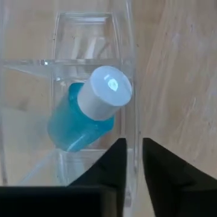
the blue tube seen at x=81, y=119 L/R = left
